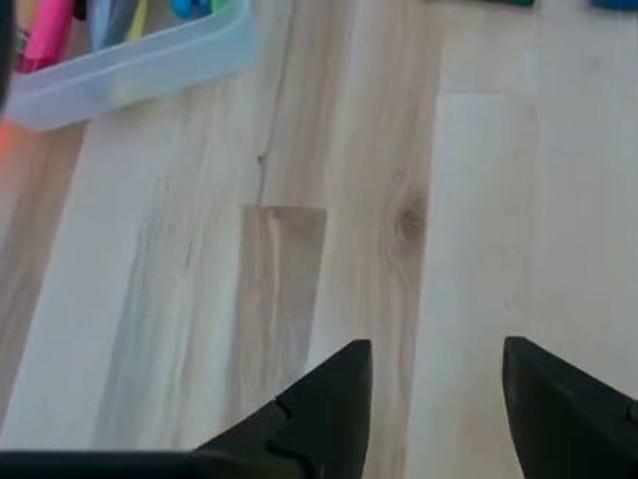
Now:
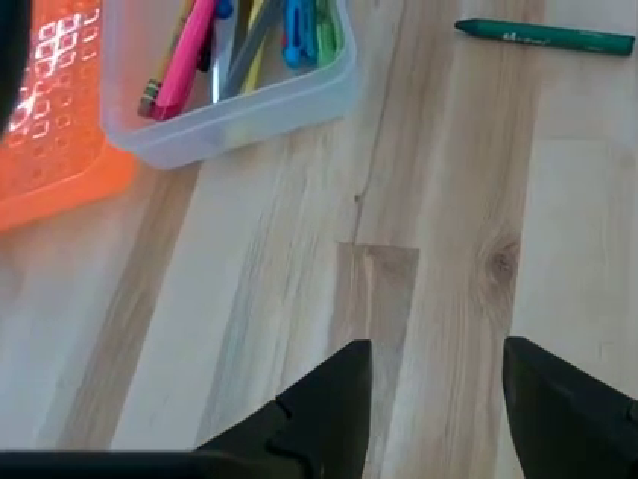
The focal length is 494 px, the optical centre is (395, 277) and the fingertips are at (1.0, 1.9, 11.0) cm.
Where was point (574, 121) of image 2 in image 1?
[478, 73]
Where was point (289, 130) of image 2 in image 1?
[183, 85]
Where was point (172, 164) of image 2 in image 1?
[51, 126]
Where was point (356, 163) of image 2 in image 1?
[257, 120]
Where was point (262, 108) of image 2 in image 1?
[150, 59]
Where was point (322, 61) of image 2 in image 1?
[216, 7]
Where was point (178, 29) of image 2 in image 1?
out of view
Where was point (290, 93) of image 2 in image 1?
[181, 42]
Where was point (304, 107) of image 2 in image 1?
[197, 58]
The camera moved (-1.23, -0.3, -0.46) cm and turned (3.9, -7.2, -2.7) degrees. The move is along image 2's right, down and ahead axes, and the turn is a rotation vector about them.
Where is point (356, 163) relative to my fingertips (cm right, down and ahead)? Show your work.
Same point in image 1: (257, 120)
Lens distortion: small
With the camera's turn undone = (257, 120) rotated by (-3.9, 7.2, 2.7) degrees = (330, 155)
Parallax in x = 330 - 356 = -26 px
Pixels from centre = 330 - 395 = -65 px
Depth = (focal length × move right - pixels from centre × move ahead) / parallax = (494 × (-1.23) - (-65) × (-0.46)) / (-26) = (-607.62 - 29.9) / (-26) = -637.52 / (-26) = 24.5 cm
Right of the camera = (x - centre x) × depth / focal length = (356 - 395) × 24.5 / 494 = -1.9 cm
Down from the camera = (y - centre y) × depth / focal length = (163 - 277) × 24.5 / 494 = -5.7 cm
From the fingertips = (right, down, depth) - fingertips = (-1.9, -5.7, 24.5) - (1.0, 1.9, 11.0) = (-2.9, -7.6, 13.5) cm
Would the fingertips close on that exact spot? no
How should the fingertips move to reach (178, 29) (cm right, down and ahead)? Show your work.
Same point in image 1: out of view, so can't triangulate
Estimated depth ≈ 27.5 cm
Right of the camera ≈ -12.2 cm
Down from the camera ≈ -13.9 cm
From the fingertips = (right, down, depth) - fingertips = (-12.2, -13.9, 27.5) - (1.0, 1.9, 11.0) = (-13.2, -15.8, 16.5) cm
Would the fingertips close on that exact spot? no
